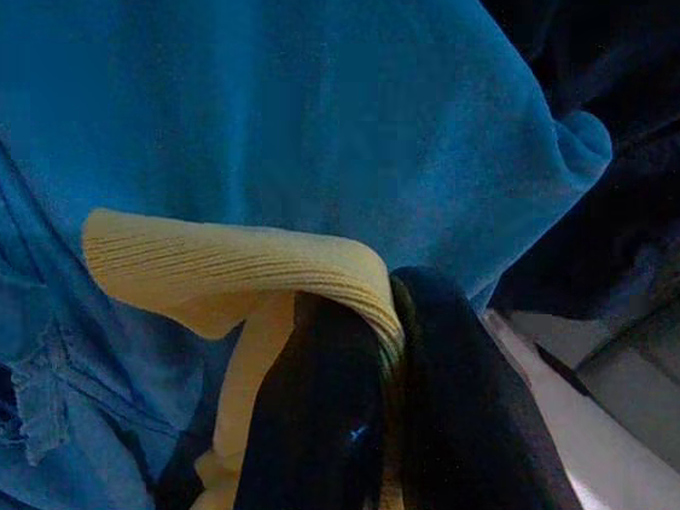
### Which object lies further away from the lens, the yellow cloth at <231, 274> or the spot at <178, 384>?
the spot at <178, 384>

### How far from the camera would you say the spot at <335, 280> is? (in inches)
2.7 inches

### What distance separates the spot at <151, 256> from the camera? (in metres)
0.078 metres

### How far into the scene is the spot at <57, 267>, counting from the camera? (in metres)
0.134 metres

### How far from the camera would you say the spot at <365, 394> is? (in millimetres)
61 millimetres

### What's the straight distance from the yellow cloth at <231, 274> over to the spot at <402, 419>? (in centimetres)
3.3 centimetres

